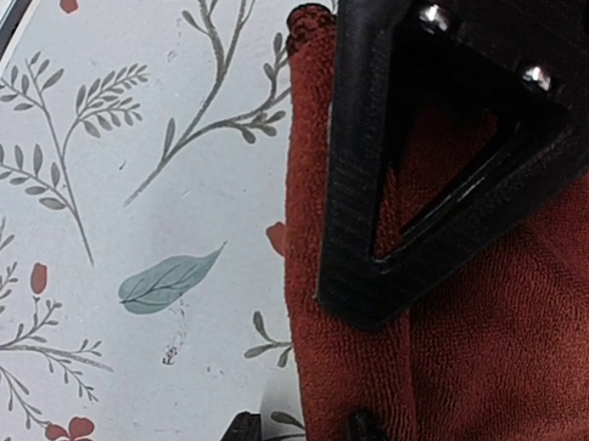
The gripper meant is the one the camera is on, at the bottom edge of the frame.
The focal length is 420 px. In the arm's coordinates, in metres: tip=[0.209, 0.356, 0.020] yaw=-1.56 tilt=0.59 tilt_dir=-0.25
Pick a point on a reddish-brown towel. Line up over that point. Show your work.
Reddish-brown towel: at (527, 385)
Spot straight below the gripper: (303, 427)
Gap right in the image ≈ 0.069 m
Gap up in the image ≈ 0.000 m
Image right, in the arm's axes = (cos(yaw), sin(yaw)) = (cos(-1.56), sin(-1.56)) = (0.011, -1.000)
Image up, in the arm's axes = (-sin(yaw), cos(yaw)) = (1.000, 0.011)
Move = gap right * image right + gap up * image up = 0.069 * (0.011, -1.000) + 0.000 * (1.000, 0.011) = (0.001, -0.069) m
Target = tip + move = (0.209, 0.356) + (0.001, -0.069) = (0.210, 0.287) m
Distance to move = sqrt(0.001^2 + (-0.069)^2) = 0.069 m
Lined up already (within 0.02 m)? 0.069 >= 0.02, so no
